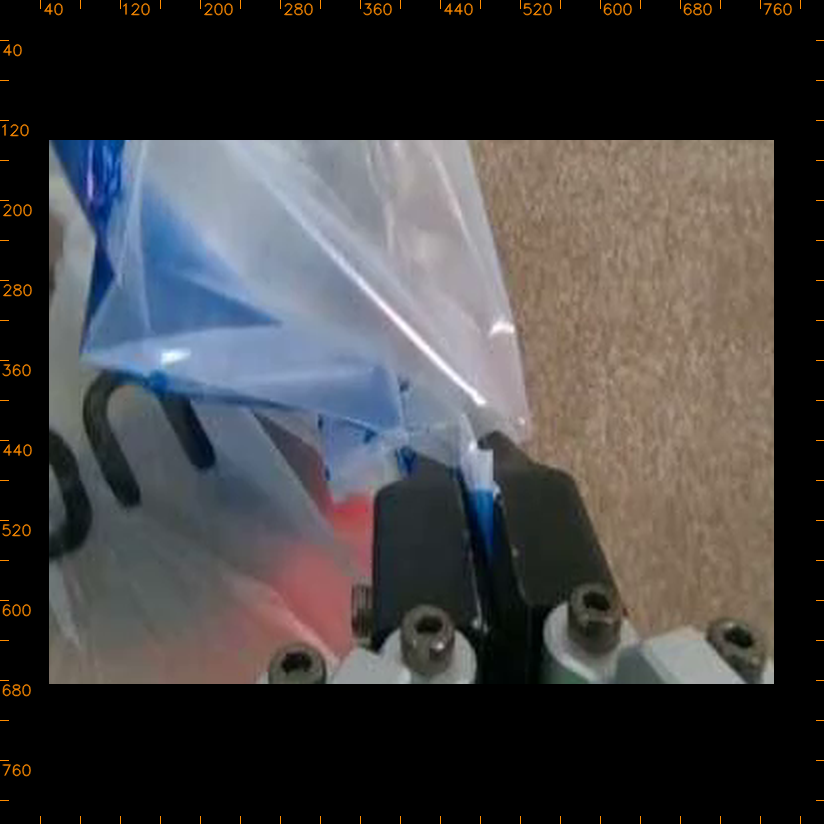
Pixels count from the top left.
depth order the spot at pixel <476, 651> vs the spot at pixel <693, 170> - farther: The spot at pixel <693, 170>
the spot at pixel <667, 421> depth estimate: 380 mm
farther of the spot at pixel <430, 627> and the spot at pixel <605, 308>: The spot at pixel <605, 308>
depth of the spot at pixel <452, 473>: 123 mm
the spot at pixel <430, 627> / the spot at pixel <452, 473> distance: 37 mm
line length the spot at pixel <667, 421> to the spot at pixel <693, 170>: 132 mm
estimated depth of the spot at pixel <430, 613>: 89 mm
